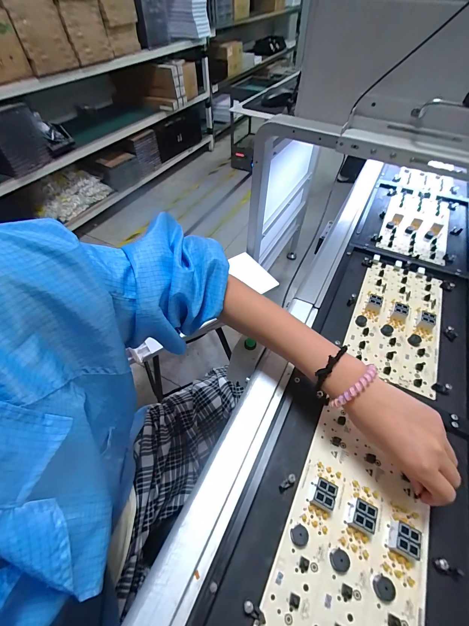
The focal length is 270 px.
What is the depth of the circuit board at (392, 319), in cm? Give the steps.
Edges: (421, 268), (386, 381)
Physical size ~ 19.9 cm
Size in pixels = sqrt((421 - 386)**2 + (381 - 268)**2) = 118 px
Distance = focal length * physical size / size in pixels = 270 * 19.9 / 118 = 45.5 cm
